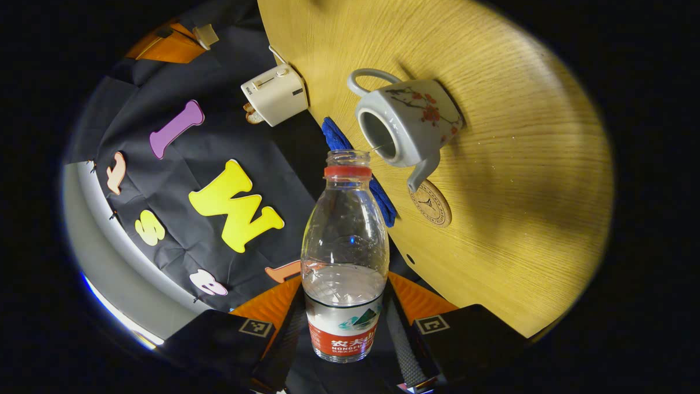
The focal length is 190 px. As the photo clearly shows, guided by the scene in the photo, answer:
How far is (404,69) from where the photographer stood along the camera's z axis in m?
0.136

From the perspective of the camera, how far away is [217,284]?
26.92 inches

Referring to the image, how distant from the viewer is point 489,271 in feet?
0.658

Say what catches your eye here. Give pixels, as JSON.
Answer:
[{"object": "light wooden table", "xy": [515, 178]}, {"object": "round cork coaster", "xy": [432, 203]}]

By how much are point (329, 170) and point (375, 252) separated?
5.8 cm

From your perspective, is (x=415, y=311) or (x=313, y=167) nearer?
(x=415, y=311)

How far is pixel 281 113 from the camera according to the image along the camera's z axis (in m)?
0.455

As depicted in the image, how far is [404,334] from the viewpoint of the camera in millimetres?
64

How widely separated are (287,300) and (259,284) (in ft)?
2.778

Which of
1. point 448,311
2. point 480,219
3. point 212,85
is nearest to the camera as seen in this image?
point 448,311

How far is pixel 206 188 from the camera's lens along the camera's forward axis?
0.555 meters

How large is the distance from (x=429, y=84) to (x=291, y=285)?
195mm

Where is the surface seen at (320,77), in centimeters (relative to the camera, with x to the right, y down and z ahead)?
(-6.1, -29.2, 31.7)

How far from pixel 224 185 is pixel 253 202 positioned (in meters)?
0.136

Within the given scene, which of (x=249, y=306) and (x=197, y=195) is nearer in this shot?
(x=249, y=306)

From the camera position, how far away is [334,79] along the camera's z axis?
0.280 metres

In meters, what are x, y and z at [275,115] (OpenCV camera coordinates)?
(-0.209, -0.262, 0.448)

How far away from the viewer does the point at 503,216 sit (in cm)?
13.6
